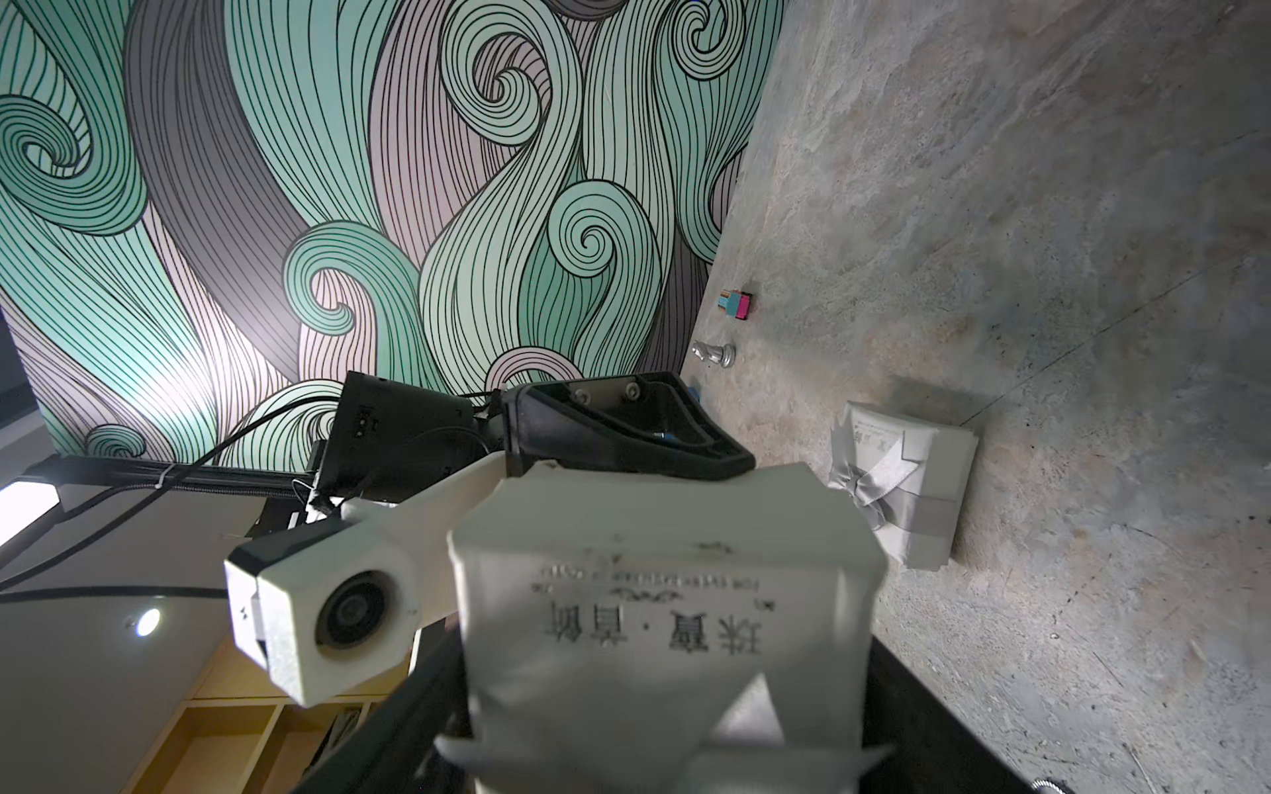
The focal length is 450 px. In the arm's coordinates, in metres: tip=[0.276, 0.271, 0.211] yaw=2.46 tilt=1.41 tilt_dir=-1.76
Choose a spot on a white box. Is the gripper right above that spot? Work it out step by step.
White box: at (920, 484)
Going straight down, the gripper lands at: (1228, 675)
Offset right in the image ≈ -0.061 m
Offset up in the image ≈ 0.085 m
Image right, in the arm's axes = (cos(yaw), sin(yaw)) = (cos(2.46), sin(2.46)) = (-0.777, 0.630)
Image up, in the arm's axes = (-sin(yaw), cos(yaw)) = (-0.630, -0.777)
Move = offset right × image right + offset up × image up = -0.061 × (-0.777, 0.630) + 0.085 × (-0.630, -0.777) = (-0.006, -0.104) m
Goal = tip + move = (0.276, 0.271) + (-0.006, -0.104) = (0.270, 0.167) m
Length of the move = √((-0.006)² + (-0.104)²) = 0.104 m
Lined up (within 0.02 m)? 0.104 ≥ 0.02, so no
